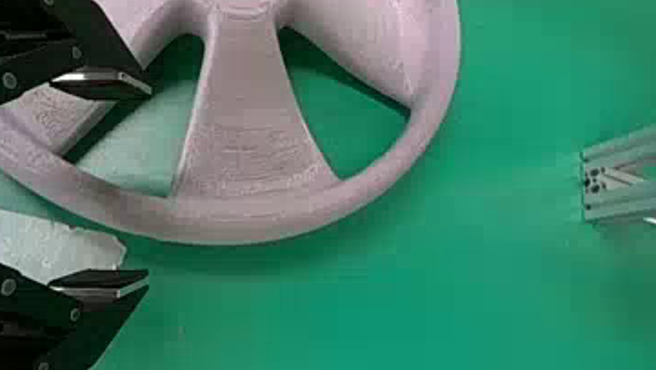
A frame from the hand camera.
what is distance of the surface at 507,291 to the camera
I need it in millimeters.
273 mm

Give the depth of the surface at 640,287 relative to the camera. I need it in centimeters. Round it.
32 cm

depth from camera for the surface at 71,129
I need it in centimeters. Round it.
18 cm

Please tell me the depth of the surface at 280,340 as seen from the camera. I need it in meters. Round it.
0.21 m

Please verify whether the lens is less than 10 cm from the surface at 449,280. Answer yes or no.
No

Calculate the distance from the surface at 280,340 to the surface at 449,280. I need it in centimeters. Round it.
12 cm

